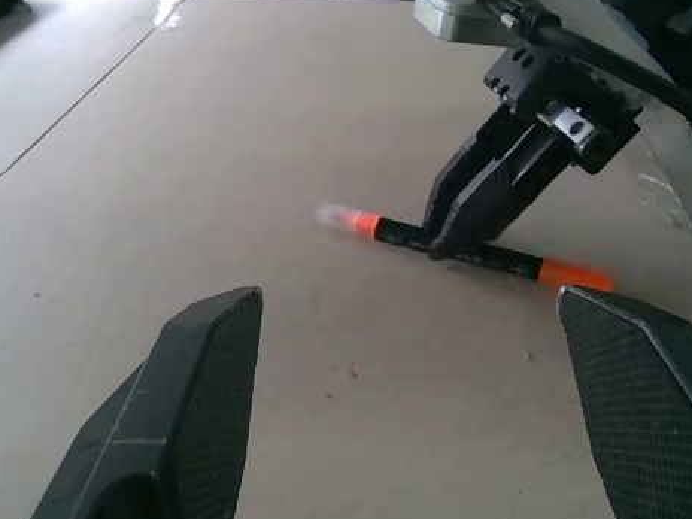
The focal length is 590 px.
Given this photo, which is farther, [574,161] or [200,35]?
[200,35]

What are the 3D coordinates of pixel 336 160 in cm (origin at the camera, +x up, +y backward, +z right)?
(5.4, -32.5, -0.5)

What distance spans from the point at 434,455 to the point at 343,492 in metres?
0.032

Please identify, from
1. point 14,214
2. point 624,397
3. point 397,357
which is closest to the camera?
point 624,397

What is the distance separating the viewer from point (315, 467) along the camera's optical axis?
0.601 feet

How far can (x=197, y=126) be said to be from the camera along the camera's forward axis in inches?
14.07

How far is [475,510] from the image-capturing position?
17.3 cm

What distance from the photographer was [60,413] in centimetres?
19.8

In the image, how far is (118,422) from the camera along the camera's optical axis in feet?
0.212

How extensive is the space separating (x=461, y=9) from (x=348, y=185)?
0.379 ft

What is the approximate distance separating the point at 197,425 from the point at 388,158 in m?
0.272

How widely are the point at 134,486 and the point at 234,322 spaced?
0.030 meters

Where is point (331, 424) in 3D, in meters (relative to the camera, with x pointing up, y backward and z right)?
(-0.055, -0.196, -0.005)

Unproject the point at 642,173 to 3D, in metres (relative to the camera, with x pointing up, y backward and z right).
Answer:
(0.048, -0.325, 0.165)

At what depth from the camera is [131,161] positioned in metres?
0.325

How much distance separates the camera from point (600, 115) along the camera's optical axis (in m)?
0.223

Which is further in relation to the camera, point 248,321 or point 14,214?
point 14,214

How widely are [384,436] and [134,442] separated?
0.462 feet

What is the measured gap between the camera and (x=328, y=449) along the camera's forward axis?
0.618 ft

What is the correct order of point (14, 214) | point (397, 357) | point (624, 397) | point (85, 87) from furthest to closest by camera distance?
point (85, 87) > point (14, 214) > point (397, 357) > point (624, 397)

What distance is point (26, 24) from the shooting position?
518 mm

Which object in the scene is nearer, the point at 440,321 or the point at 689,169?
the point at 440,321

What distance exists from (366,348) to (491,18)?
0.426ft
